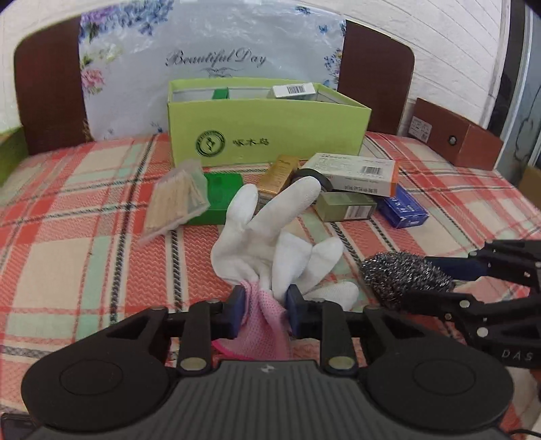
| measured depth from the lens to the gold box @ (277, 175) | 0.252 m. |
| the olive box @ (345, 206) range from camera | 0.243 m. |
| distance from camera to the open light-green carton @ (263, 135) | 0.298 m. |
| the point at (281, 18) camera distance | 0.324 m. |
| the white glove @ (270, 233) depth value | 0.159 m. |
